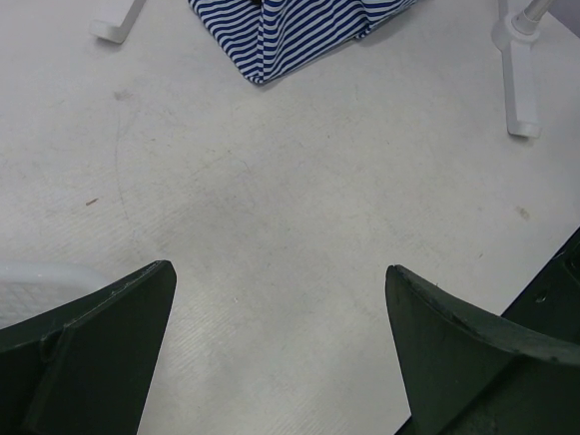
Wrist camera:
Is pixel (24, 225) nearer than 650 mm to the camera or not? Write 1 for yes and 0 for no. 1
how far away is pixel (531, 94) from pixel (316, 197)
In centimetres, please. 32.9 cm or so.
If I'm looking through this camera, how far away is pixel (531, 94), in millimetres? It's 508 mm away.
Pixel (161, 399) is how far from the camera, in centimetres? Depth: 32.4 cm.
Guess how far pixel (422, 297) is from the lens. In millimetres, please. That's 106 mm.
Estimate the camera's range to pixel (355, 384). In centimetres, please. 35.4 cm or so.
